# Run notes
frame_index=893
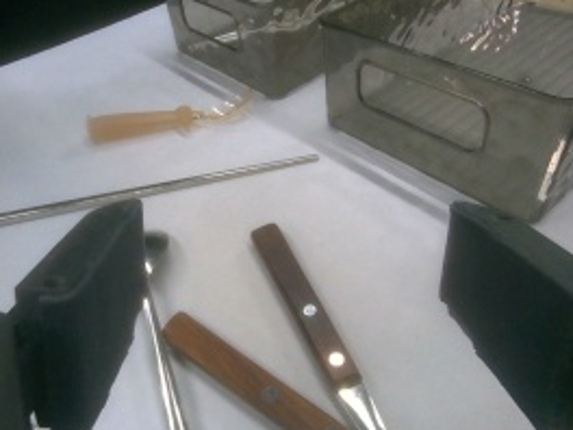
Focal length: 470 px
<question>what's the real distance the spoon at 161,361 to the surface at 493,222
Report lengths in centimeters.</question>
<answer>16.8 centimeters.</answer>
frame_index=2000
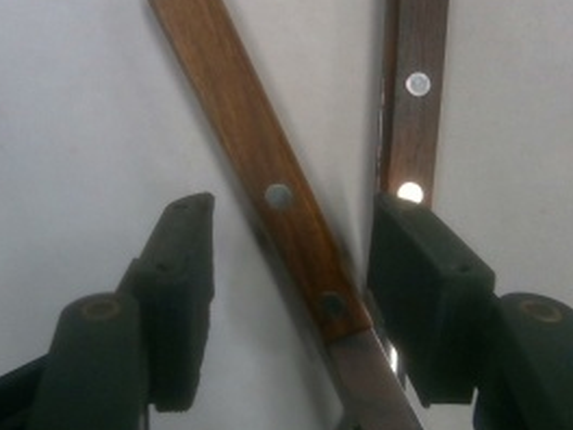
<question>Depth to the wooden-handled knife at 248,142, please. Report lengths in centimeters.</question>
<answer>11.0 centimeters.</answer>
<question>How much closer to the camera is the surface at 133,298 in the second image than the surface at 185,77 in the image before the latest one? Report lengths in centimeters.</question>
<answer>34.6 centimeters.</answer>
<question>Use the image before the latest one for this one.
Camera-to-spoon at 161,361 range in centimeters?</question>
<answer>21.3 centimeters.</answer>
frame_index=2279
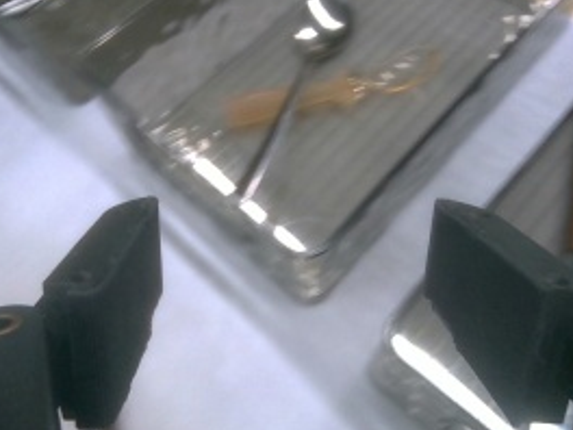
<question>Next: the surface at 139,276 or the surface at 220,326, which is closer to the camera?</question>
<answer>The surface at 139,276.</answer>
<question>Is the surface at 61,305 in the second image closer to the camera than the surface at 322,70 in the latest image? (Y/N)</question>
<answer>Y.</answer>
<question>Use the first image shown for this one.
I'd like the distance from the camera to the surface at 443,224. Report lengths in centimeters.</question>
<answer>26.3 centimeters.</answer>
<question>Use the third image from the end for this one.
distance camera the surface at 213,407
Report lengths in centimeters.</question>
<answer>20.0 centimeters.</answer>
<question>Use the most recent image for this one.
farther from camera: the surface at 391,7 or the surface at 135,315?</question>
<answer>The surface at 391,7.</answer>
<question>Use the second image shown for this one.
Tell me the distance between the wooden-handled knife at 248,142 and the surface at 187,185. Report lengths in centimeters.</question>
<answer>2.1 centimeters.</answer>
